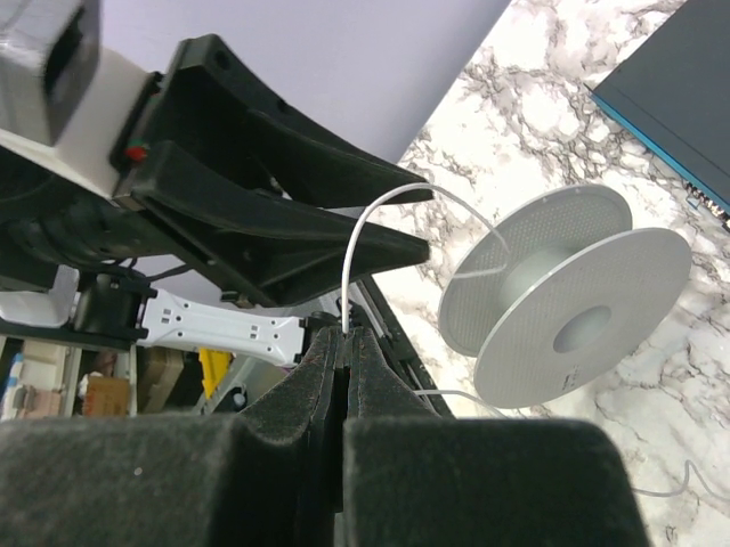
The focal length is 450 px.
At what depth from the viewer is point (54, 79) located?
12.6cm

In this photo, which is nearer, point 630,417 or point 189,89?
point 189,89

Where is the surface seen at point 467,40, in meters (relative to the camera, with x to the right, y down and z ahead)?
(0.164, -0.391, 0.737)

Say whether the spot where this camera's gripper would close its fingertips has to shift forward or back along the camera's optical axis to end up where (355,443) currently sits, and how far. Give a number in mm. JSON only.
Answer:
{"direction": "back", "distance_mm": 116}

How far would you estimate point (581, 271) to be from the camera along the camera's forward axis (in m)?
0.304

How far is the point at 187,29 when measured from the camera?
59.3cm

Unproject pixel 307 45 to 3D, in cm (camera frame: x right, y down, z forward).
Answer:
(-9.0, -34.2, 65.8)

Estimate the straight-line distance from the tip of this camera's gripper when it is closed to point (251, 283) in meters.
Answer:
0.076

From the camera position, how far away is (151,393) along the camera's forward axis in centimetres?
258.3

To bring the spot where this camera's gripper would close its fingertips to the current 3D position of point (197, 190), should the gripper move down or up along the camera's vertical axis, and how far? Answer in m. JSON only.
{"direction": "up", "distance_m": 0.051}

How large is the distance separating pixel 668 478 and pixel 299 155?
40.3 centimetres

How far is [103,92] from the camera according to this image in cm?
15.8

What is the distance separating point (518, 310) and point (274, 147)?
19.7 cm

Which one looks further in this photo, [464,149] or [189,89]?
[464,149]

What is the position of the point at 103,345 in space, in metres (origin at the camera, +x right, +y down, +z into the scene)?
(-0.284, 0.075, 0.476)

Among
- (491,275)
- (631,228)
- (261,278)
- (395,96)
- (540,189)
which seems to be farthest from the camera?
(395,96)

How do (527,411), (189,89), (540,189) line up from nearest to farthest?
(189,89)
(527,411)
(540,189)

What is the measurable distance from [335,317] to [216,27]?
1.408 ft

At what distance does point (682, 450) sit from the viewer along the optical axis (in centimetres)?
37.4

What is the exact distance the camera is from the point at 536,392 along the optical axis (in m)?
0.406

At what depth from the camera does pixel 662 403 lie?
39.4cm

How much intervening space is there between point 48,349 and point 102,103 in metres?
2.684

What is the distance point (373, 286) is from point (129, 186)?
23.50 inches

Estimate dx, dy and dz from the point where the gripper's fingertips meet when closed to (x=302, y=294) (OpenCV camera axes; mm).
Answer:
(-27, -10, 75)

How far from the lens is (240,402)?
938mm

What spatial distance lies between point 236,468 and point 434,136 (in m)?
0.749
